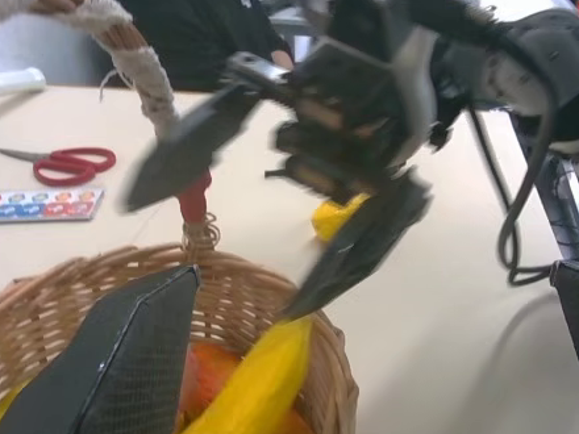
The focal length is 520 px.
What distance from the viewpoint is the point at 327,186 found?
0.230 meters

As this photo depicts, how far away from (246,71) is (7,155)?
563 mm

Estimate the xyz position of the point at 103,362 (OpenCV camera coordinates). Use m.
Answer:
(-0.023, 0.018, 0.063)

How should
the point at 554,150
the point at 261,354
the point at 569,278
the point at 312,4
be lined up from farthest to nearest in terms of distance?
the point at 554,150 → the point at 261,354 → the point at 312,4 → the point at 569,278

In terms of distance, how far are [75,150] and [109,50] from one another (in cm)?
54.1

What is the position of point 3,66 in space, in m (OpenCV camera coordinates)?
(-0.447, -0.235, 0.844)

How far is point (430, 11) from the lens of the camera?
17.0cm

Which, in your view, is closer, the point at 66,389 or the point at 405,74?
the point at 66,389

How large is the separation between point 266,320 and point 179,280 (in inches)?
8.00

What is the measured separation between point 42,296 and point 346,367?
0.537 ft

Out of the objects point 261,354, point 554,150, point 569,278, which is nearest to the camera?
point 569,278

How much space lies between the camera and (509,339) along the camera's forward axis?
38.5 cm

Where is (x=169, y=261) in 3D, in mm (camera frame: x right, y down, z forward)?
(-66, 24, 289)

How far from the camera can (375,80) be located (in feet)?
0.626

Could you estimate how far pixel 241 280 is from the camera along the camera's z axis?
0.290m

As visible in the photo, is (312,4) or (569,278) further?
(312,4)

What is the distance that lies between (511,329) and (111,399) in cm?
39.0

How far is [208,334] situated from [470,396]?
0.181 meters

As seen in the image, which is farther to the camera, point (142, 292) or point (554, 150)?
point (554, 150)

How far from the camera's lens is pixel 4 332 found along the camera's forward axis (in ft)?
0.877

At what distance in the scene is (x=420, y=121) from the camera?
210 millimetres

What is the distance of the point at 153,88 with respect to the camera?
19.9cm

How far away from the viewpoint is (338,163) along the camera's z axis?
215mm
